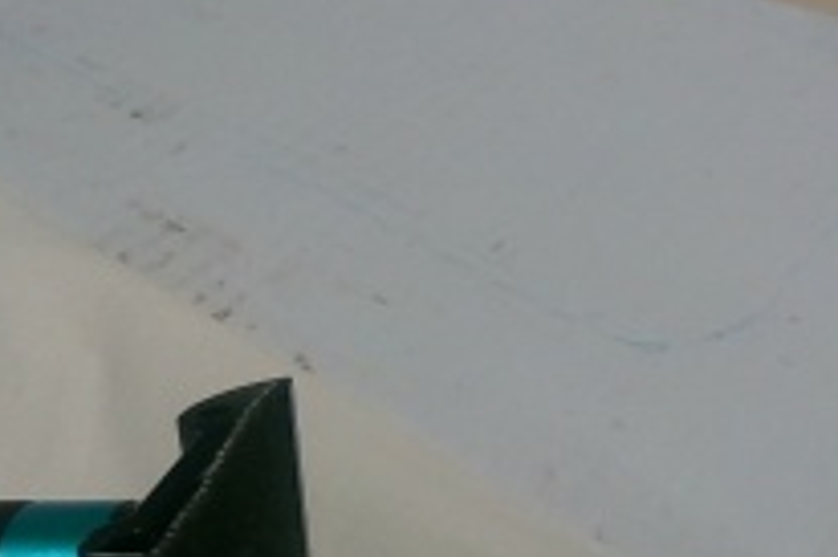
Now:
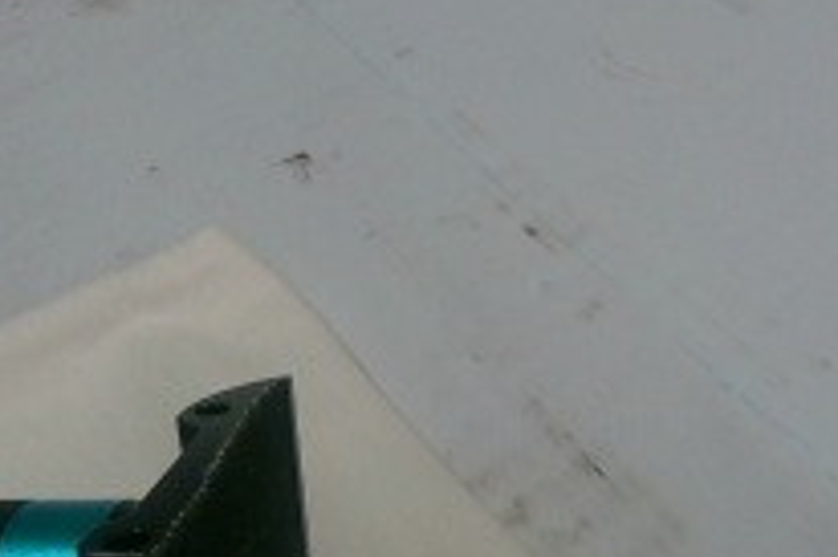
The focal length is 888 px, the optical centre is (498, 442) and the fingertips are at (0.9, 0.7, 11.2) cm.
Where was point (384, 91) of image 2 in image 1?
[21, 53]
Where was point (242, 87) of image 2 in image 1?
out of view
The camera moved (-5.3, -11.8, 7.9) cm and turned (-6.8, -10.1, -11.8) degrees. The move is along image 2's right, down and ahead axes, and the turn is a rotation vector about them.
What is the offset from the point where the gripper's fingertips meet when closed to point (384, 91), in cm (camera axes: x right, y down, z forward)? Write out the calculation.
Match in image 1: (21, 53)
Lens distortion: small
With the camera's turn undone = (21, 53) rotated by (6.8, 10.1, 11.8) degrees = (279, -123)
Disparity in y = -123 - 91 = -214 px
Pixels from centre = -123 - 442 = -565 px
Depth = (focal length · move down - pixels from centre · move ahead) / disparity = (888 · (-11.8) - (-565) · 7.9) / (-214) = (-10478.4 - (-4463.5)) / (-214) = -6014.9 / (-214) = 28.1 cm
Right of the camera = (x - centre x) · depth / focal length = (384 - 498) · 28.1 / 888 = -3.6 cm
Down from the camera = (y - centre y) · depth / focal length = (91 - 442) · 28.1 / 888 = -11.1 cm
From the fingertips = (right, down, depth) - fingertips = (-3.6, -11.1, 28.1) - (0.9, 0.7, 11.2) = (-4.5, -11.8, 16.9) cm
Between the fingers? no
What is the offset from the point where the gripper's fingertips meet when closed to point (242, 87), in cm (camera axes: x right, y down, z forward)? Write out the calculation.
Match in image 1: out of view, so can't triangulate
Depth ≈ 28.3 cm
Right of the camera = (x - centre x) · depth / focal length = (242 - 498) · 28.3 / 888 = -8.2 cm
Down from the camera = (y - centre y) · depth / focal length = (87 - 442) · 28.3 / 888 = -11.3 cm
From the fingertips = (right, down, depth) - fingertips = (-8.2, -11.3, 28.3) - (0.9, 0.7, 11.2) = (-9.1, -12.0, 17.1) cm
Between the fingers? no
